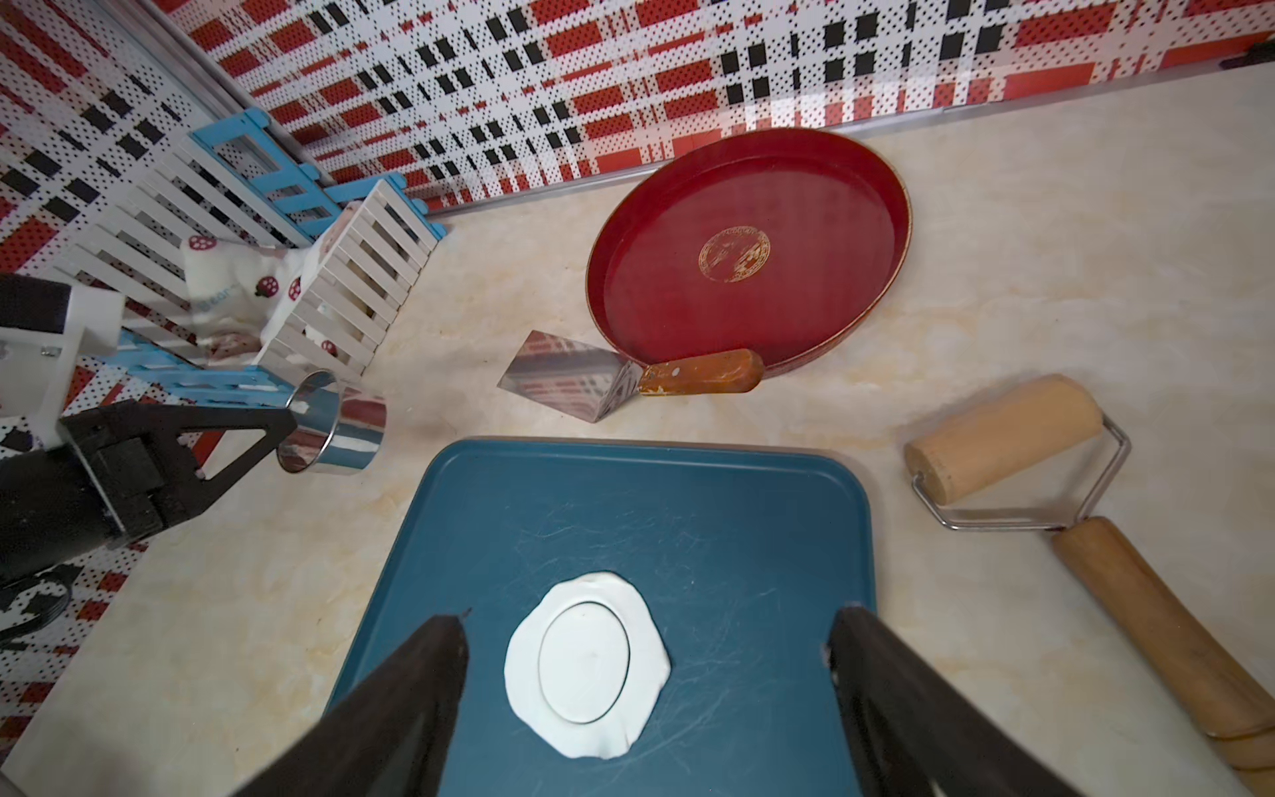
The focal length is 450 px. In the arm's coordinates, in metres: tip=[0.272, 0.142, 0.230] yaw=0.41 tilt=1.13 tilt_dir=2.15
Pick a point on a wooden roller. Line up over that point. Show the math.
Wooden roller: pixel (1007, 434)
Where the gripper would land: (763, 708)
Gap right in the picture ≈ 0.158 m
Gap up in the picture ≈ 0.119 m
Picture right, in the arm's axes = (cos(yaw), sin(yaw)) = (cos(0.41), sin(0.41)) = (0.917, 0.399)
Picture up, in the arm's axes = (-sin(yaw), cos(yaw)) = (-0.399, 0.917)
Move = gap right * picture right + gap up * picture up = 0.158 * (0.917, 0.399) + 0.119 * (-0.399, 0.917) = (0.097, 0.172) m
Goal = tip + move = (0.272, 0.142) + (0.097, 0.172) = (0.369, 0.314) m
Distance to move = sqrt(0.097^2 + 0.172^2) = 0.197 m
Lined up before the move (within 0.02 m)? 0.197 >= 0.02, so no
